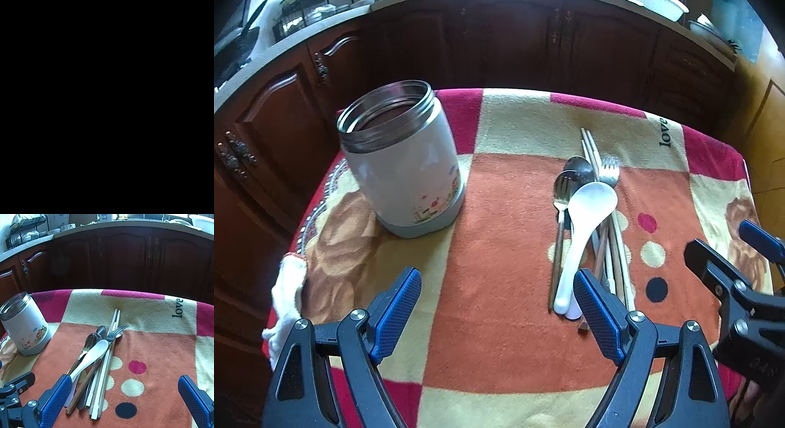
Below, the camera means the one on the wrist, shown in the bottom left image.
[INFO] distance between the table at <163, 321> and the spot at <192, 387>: 0.216 m.
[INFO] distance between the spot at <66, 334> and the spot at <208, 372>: 0.334 m.
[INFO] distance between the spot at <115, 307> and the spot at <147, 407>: 0.234 m.
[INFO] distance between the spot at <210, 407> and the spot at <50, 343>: 0.322 m.
